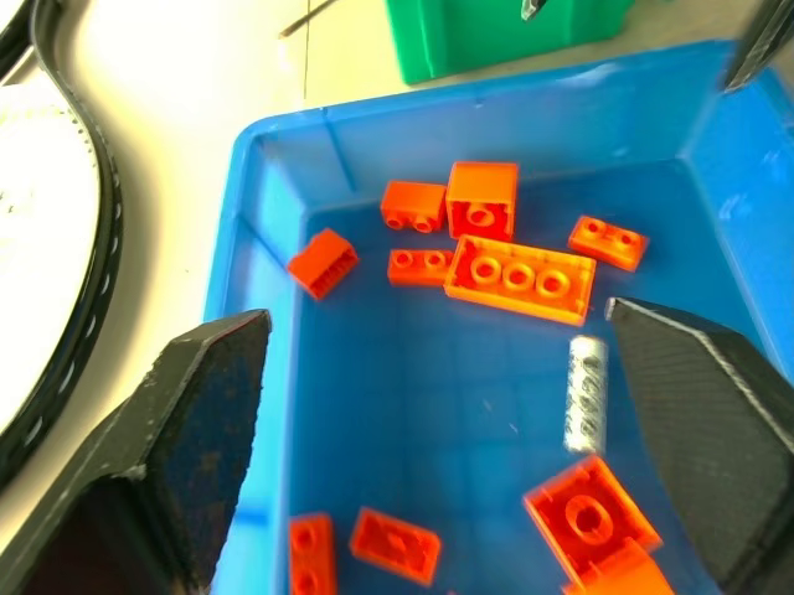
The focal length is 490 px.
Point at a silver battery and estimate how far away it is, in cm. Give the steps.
Pixel: (586, 408)
Edge pixels: (583, 451), (590, 337)
Apparent size = sqrt((590 - 583)^2 + (451 - 337)^2) = 114 px
Physical size: about 4.5 cm
Distance = focal length * physical size / apparent size = 490 * 4.5 / 114 = 19.3 cm
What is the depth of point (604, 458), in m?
0.183
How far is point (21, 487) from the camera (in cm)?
22.9
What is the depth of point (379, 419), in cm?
20.7
